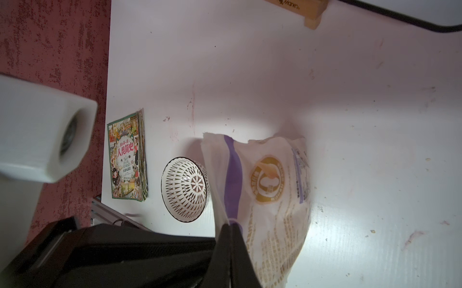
Moving straight along its axis, the tool tip reaches the level of the pale wooden stand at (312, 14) after 197 mm.
The sideways and vertical offset from the gripper's axis to the pale wooden stand is 109 mm to the right and 132 mm up.
